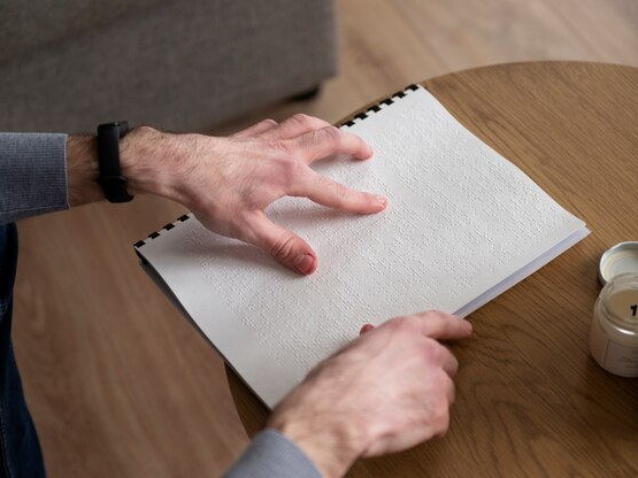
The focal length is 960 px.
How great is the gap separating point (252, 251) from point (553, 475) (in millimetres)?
367

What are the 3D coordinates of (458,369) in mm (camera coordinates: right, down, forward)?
(128, 120, 887)

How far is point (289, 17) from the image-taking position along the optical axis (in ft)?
5.74

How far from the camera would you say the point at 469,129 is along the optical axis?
1070 millimetres

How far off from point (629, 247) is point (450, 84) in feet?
0.98

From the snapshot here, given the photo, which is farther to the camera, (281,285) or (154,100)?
(154,100)

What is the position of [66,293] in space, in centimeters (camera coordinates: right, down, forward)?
(-45, 10, 170)

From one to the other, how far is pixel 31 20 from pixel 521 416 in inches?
41.1

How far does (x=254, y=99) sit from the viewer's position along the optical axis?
6.09 ft

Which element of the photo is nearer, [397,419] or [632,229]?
[397,419]

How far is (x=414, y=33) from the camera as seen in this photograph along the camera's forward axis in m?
2.02

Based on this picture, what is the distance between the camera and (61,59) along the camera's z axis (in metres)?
1.64

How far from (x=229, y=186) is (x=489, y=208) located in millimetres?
269

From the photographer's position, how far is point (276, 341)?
906 millimetres

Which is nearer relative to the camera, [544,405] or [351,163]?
[544,405]

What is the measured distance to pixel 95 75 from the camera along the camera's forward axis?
5.54 ft

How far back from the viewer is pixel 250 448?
779mm

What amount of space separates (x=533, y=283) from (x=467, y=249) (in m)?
0.07

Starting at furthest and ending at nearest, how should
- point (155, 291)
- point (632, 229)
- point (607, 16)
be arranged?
point (607, 16) → point (155, 291) → point (632, 229)

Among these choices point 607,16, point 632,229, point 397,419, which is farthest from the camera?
point 607,16

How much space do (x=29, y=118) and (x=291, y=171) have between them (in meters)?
0.86

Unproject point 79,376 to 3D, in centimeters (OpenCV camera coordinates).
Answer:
(-40, 23, 161)

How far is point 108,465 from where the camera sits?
1.52 meters
